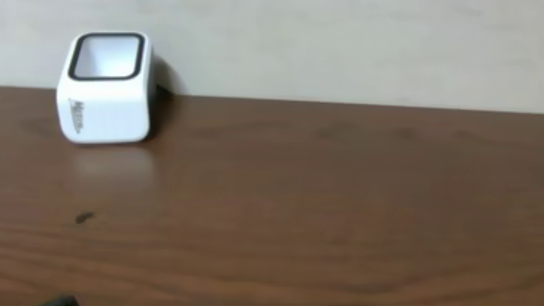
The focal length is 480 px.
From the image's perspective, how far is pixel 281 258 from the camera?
14.07 inches

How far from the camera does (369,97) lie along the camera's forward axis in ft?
1.92

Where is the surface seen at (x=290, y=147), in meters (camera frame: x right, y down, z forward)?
(0.021, -0.006, 0.505)

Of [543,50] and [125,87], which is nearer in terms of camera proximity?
[125,87]

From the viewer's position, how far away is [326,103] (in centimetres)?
60.1

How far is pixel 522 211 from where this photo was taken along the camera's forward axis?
403mm

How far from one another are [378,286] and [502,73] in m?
0.35

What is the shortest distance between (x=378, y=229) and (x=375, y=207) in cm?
3.1

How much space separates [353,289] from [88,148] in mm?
315

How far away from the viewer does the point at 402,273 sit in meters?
0.34

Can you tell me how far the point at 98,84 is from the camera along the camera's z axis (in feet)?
1.57

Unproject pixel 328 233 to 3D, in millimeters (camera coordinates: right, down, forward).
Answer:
(46, 65, 381)

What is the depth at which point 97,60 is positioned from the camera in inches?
20.58

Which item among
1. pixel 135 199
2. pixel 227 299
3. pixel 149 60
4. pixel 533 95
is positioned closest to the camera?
pixel 227 299

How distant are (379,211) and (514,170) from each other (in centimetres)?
16.7

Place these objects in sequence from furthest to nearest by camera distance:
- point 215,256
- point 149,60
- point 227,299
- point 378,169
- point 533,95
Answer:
point 533,95, point 149,60, point 378,169, point 215,256, point 227,299

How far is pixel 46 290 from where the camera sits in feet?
1.09

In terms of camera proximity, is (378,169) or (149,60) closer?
(378,169)

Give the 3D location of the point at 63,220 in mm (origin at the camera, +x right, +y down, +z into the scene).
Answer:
(-168, 55, 401)

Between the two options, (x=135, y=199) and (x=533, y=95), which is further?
(x=533, y=95)

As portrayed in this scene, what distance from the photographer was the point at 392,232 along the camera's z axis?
1.251 feet

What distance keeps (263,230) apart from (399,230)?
0.11 meters

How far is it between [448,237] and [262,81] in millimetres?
311
